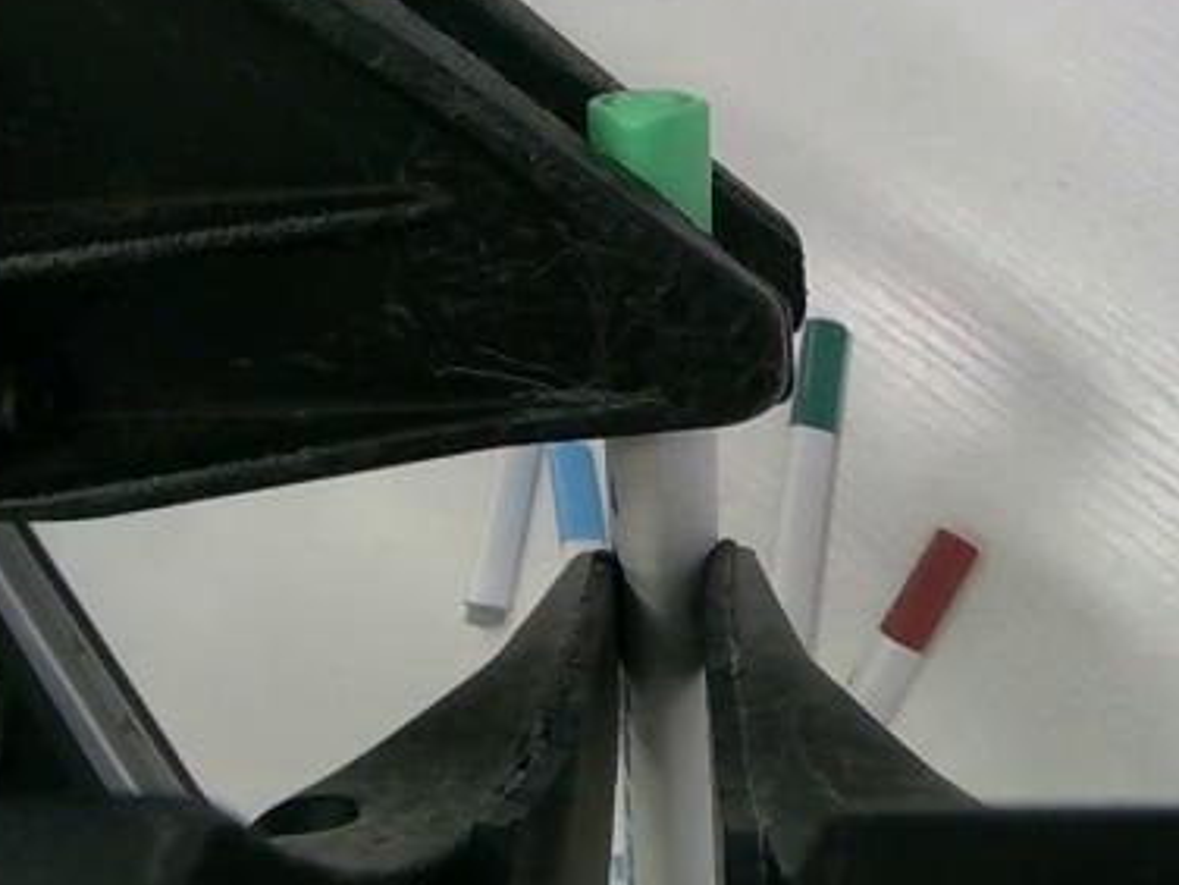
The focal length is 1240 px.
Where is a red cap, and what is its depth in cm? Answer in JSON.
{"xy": [932, 588], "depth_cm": 30.7}
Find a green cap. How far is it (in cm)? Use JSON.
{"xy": [826, 384], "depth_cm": 33.3}
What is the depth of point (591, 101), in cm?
12.3
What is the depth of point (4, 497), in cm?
10.9
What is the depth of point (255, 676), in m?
0.40
